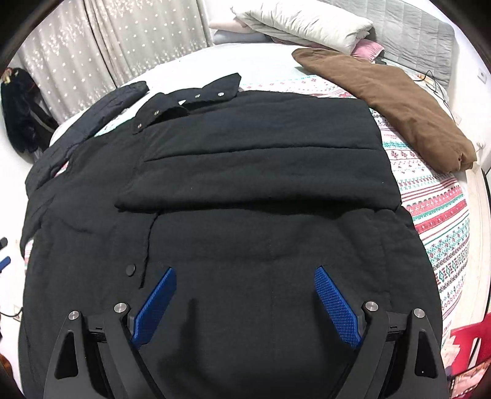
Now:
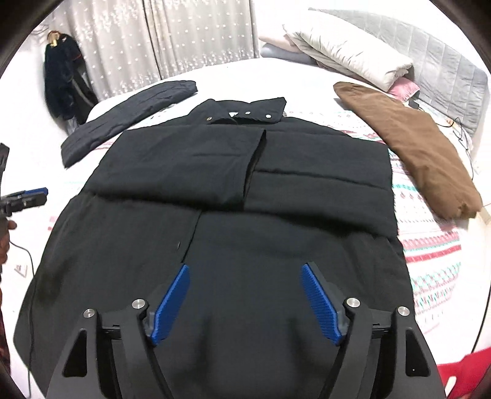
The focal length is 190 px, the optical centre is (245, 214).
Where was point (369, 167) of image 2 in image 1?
[349, 126]
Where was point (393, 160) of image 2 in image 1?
[374, 116]
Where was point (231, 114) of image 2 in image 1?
[180, 102]
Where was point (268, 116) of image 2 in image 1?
[220, 94]
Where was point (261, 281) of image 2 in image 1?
[239, 298]
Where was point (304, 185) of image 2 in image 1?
[273, 160]
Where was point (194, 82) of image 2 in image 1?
[144, 82]
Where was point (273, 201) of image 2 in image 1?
[236, 189]
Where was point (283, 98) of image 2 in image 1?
[237, 74]
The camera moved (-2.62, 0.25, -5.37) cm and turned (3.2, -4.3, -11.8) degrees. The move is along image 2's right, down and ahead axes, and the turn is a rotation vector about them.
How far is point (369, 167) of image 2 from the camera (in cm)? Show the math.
Same point in image 1: (349, 126)
Lens distortion: too large to triangulate
Estimated depth ~ 25.2 cm
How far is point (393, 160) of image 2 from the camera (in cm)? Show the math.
Same point in image 1: (374, 116)
Lens distortion: too large to triangulate
Estimated depth ~ 31.3 cm
